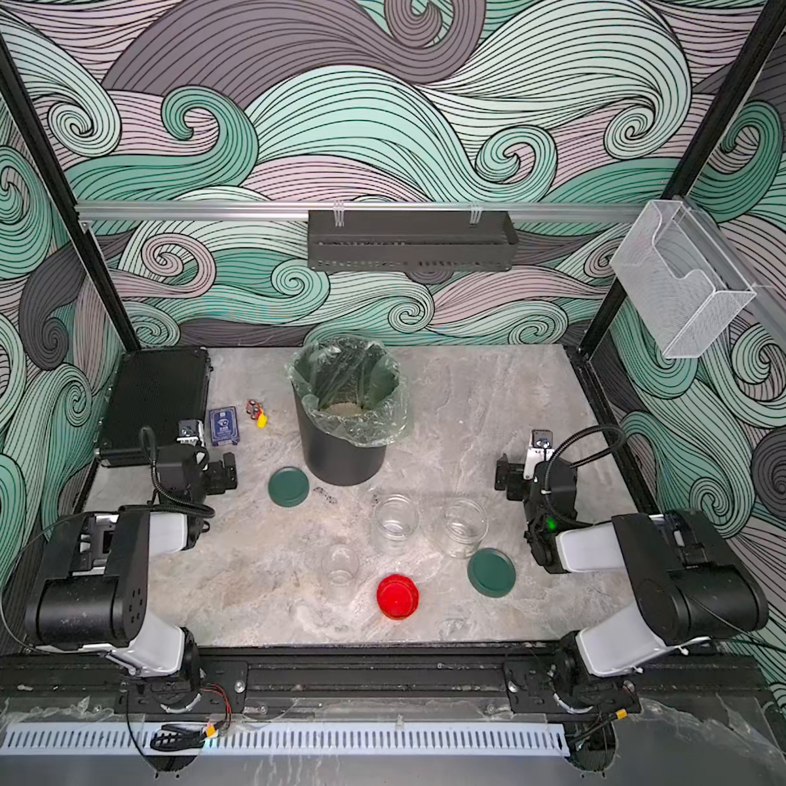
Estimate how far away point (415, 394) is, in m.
1.15
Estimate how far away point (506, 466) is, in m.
0.88
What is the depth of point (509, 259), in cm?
92.7
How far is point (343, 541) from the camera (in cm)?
90.9
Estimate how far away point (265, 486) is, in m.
0.98
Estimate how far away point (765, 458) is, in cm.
76.9
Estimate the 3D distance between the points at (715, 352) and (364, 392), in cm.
64.8
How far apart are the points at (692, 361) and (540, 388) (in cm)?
31.3
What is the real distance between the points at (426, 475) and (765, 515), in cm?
55.5
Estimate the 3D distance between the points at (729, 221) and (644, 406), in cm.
40.1
